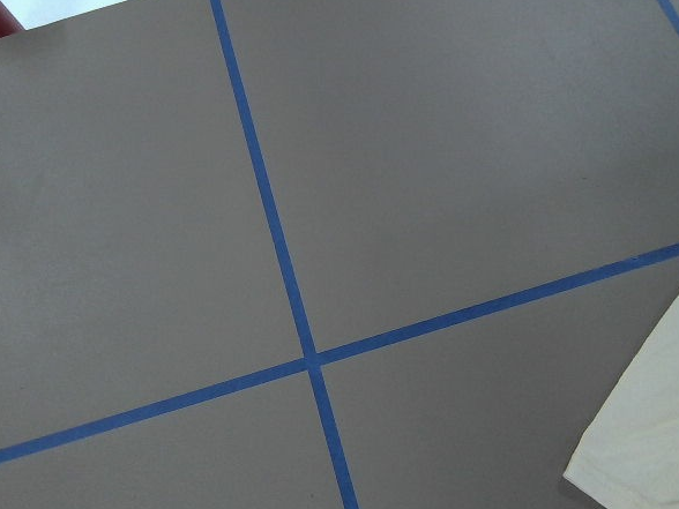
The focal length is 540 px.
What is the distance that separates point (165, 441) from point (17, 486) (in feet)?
0.381

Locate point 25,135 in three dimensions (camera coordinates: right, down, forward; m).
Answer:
(-0.290, -0.110, 0.500)

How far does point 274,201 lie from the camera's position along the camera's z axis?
461 millimetres

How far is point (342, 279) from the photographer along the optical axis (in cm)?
43.5

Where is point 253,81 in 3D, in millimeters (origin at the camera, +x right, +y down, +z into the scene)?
(-79, -160, 500)

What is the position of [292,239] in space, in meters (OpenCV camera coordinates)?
(-0.039, -0.013, 0.449)

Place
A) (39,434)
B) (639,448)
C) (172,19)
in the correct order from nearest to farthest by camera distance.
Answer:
(639,448) → (39,434) → (172,19)

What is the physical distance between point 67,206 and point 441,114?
0.338 meters

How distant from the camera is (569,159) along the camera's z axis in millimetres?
453

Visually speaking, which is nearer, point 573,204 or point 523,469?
point 523,469

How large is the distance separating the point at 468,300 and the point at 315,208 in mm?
147

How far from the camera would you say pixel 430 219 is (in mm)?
446

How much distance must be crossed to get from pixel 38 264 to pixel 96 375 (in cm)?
11.3

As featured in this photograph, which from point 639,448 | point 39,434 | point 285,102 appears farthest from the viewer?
point 285,102

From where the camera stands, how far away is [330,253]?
1.453 feet

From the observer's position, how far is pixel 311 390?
40.9cm

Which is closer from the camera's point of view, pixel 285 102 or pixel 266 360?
pixel 266 360

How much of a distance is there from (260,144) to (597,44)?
31.8 cm

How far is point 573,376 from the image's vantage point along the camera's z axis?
1.306ft

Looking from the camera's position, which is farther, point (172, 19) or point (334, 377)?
point (172, 19)

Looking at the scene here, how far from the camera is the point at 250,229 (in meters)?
0.455

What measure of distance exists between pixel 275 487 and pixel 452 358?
6.37 inches

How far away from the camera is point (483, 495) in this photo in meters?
0.377
